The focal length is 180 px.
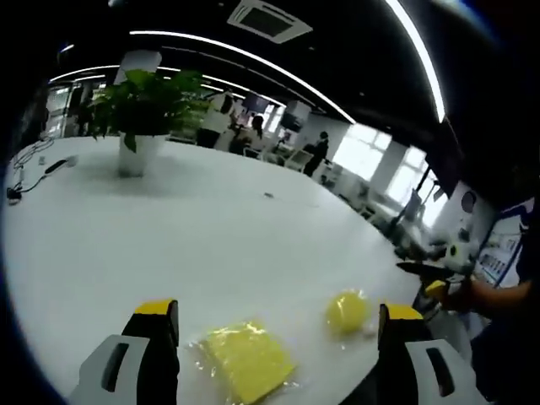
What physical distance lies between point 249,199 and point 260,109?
10.731 ft

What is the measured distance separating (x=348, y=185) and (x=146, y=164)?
515.8 centimetres

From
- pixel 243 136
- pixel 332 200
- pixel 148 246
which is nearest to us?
pixel 148 246

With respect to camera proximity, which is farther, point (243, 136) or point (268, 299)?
point (243, 136)

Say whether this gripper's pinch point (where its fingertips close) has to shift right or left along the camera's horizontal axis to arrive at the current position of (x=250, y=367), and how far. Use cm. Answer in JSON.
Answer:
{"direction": "left", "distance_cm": 2.6}

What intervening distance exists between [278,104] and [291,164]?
13.410 ft

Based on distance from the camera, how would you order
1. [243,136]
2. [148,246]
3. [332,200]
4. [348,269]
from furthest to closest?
[243,136] → [332,200] → [348,269] → [148,246]

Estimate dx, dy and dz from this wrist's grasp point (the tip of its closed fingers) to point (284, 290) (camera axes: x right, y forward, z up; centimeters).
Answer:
(1.2, 17.2, -7.2)

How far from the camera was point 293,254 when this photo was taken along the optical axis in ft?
1.323

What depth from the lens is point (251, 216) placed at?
0.475 meters

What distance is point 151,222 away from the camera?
28.4 cm

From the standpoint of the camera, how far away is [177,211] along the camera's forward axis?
35.2cm

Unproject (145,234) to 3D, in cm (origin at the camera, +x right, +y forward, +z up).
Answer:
(-23.9, 25.4, -2.4)

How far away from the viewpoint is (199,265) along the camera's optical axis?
0.866ft

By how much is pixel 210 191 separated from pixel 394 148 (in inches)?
210.50

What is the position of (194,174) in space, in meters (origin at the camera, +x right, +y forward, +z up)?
(-0.292, 0.552, 0.159)

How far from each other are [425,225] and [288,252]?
462.4cm

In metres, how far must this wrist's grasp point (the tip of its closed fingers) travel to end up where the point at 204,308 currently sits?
0.143

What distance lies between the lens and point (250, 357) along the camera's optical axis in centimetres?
14.1

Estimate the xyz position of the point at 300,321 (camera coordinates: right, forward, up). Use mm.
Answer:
(34, 251, -159)

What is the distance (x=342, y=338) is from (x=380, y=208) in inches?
90.11

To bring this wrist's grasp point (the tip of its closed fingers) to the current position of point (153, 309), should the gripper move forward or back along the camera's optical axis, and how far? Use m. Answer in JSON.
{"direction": "back", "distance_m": 0.051}

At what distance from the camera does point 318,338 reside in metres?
0.229

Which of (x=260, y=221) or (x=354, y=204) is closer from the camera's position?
(x=260, y=221)

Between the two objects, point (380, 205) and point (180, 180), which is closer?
point (180, 180)

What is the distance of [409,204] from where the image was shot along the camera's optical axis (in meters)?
0.905

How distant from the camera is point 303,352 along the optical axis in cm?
20.1
